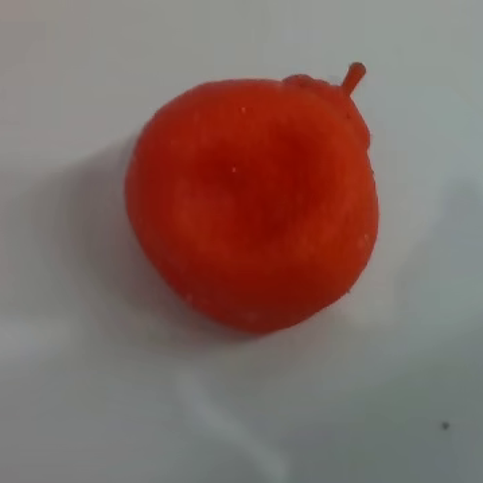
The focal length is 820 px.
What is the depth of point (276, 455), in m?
0.278
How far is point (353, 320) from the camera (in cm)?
29.6
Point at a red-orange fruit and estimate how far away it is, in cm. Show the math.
Location: (253, 202)
Edge pixels: (237, 80), (269, 332)
Span in the image = sqrt((269 - 237)**2 + (332 - 80)**2) = 254 px
Physical span ~ 8.1 cm
Distance from the camera = focal length * physical span / span in the image = 820 * 8.1 / 254 = 26.1 cm
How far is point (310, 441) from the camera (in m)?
0.281
